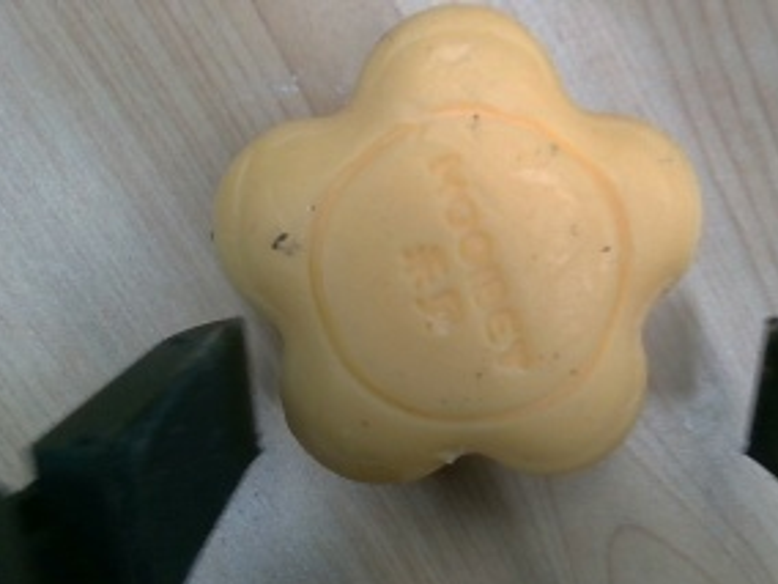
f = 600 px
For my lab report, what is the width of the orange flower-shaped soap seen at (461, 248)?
About 5.5 centimetres.

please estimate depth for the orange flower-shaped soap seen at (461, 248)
It's roughly 6.3 centimetres from the lens.

